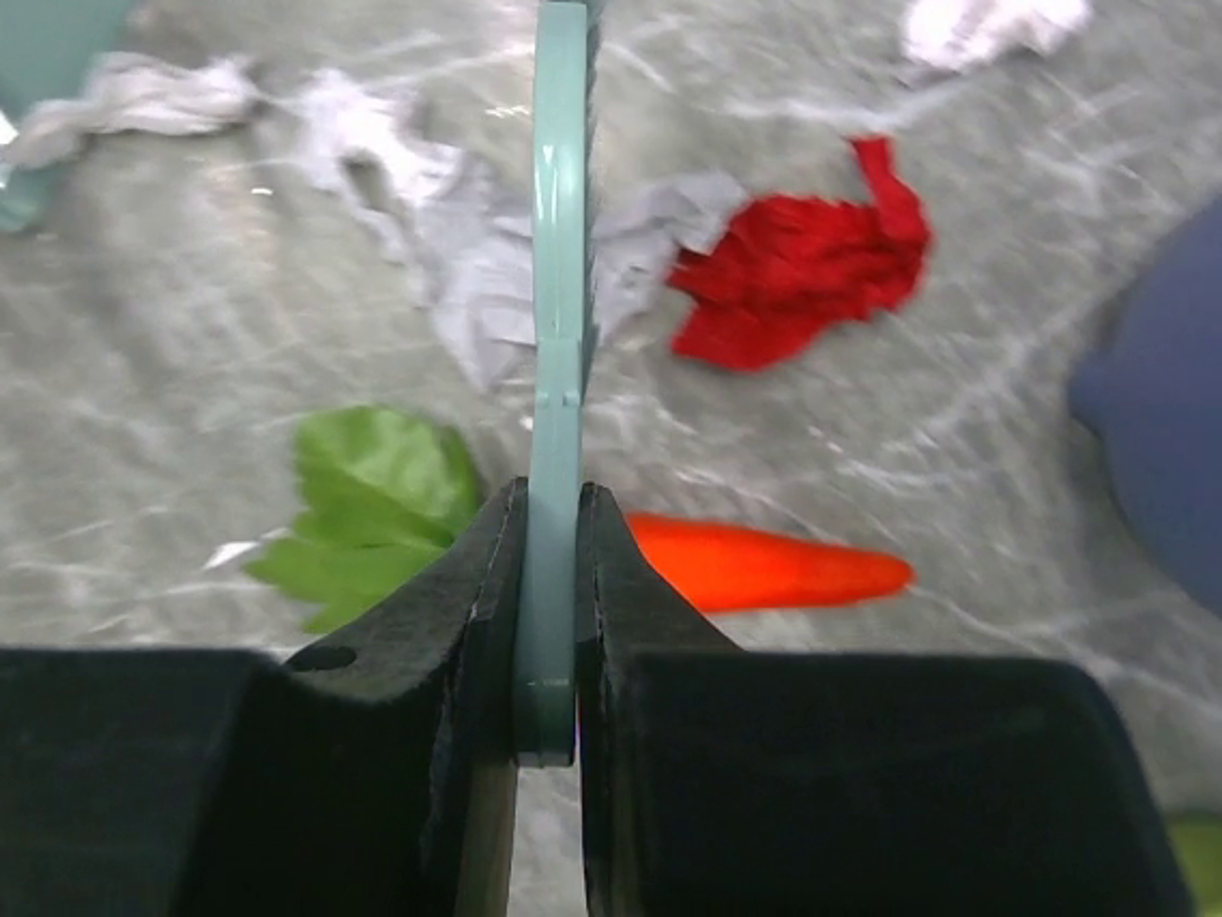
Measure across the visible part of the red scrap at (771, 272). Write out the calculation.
Physical size: about 9.4 cm
Endpoints: (692, 311), (918, 202)
Size in pixels = sqrt((918 - 692)^2 + (311 - 202)^2) = 251 px
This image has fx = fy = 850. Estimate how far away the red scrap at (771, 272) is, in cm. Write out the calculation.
Depth = focal length * physical size / size in pixels = 850 * 9.4 / 251 = 31.8 cm
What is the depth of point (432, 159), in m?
0.338
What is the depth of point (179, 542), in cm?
35.7
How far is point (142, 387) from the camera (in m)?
0.347
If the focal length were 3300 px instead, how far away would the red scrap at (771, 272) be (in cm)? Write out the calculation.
Depth = focal length * physical size / size in pixels = 3300 * 9.4 / 251 = 123.6 cm
